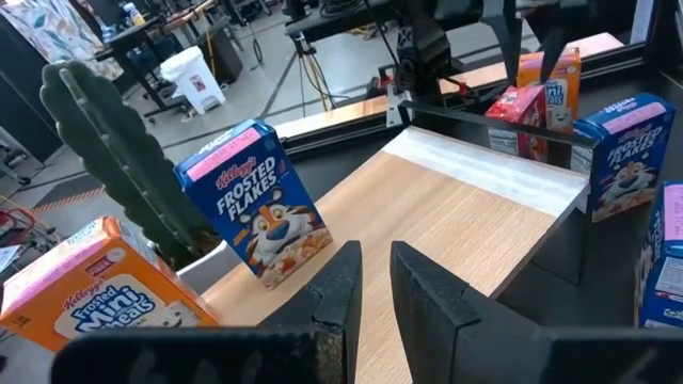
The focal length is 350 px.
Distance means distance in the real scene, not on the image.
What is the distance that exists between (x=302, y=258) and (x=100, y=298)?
144mm

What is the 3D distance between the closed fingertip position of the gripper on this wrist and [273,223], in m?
0.17

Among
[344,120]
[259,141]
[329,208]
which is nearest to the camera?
[259,141]

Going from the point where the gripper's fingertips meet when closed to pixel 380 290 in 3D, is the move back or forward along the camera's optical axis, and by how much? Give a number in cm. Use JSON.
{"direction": "forward", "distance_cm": 14.7}

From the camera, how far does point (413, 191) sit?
1.055ft

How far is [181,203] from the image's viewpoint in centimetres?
37.2

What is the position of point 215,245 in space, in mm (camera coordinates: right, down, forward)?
(-153, 60, 407)

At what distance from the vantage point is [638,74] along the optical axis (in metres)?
0.55

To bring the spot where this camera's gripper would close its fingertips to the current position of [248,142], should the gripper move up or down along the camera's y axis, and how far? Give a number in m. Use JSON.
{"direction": "up", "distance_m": 0.055}

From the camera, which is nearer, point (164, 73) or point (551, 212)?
point (551, 212)

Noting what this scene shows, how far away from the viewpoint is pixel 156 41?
3.59 metres

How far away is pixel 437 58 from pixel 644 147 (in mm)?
327

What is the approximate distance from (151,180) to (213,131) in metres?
3.15

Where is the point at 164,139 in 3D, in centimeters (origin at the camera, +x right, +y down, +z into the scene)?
(-184.9, -57.7, 353.9)

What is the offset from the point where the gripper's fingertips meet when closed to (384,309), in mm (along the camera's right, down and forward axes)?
(18, 62, 133)

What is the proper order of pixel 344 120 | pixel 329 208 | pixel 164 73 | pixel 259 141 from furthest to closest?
pixel 164 73, pixel 344 120, pixel 329 208, pixel 259 141

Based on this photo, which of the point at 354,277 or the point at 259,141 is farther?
the point at 259,141

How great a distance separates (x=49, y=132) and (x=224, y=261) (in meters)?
5.18

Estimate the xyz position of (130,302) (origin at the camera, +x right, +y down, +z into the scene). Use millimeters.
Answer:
(-141, 71, 227)

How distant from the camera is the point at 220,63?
3.78 meters

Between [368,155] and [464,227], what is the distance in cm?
39.3

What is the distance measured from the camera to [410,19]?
0.54 m

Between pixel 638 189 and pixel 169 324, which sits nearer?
pixel 169 324

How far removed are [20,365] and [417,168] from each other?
251.1 centimetres

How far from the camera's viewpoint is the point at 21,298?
0.19 meters

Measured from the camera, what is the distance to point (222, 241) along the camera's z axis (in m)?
0.39

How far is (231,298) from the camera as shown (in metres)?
0.30
